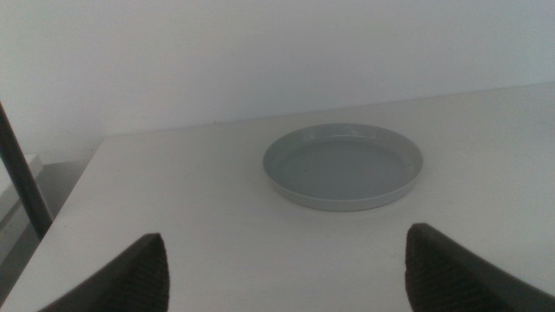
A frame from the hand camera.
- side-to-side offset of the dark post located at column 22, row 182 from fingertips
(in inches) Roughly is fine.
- left 10 in
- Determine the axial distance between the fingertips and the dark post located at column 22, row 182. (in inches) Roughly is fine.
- 10 in
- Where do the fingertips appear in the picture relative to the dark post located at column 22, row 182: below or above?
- below
